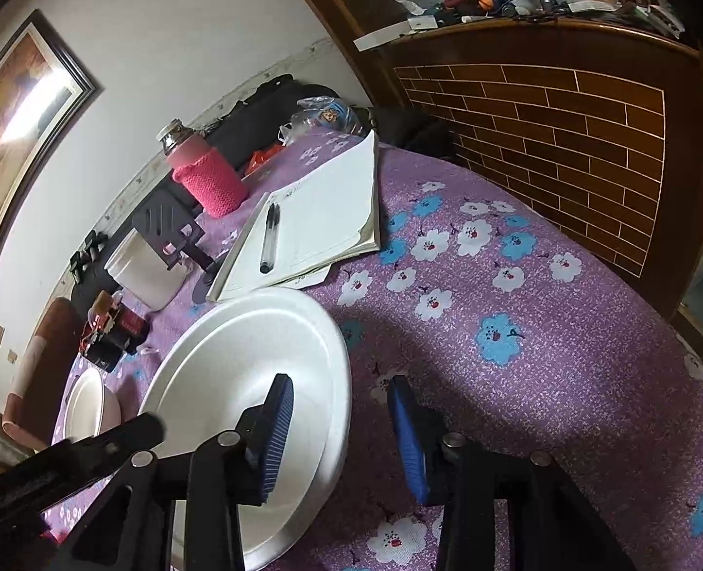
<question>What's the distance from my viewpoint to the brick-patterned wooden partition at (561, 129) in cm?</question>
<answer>That's 49.8 centimeters.</answer>
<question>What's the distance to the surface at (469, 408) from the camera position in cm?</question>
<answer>Maybe 11.7 centimeters.</answer>
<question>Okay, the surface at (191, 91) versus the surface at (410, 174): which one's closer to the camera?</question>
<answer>The surface at (410, 174) is closest.</answer>
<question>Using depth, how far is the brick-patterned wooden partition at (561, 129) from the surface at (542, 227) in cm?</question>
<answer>61.4 centimeters</answer>
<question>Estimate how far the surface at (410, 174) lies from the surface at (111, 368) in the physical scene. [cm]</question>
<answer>My estimate is 50.0 centimeters.</answer>
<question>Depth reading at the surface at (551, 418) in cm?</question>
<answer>Maybe 9.4 centimeters.</answer>
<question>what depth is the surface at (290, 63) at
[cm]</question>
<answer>It's 126.9 centimeters away.</answer>
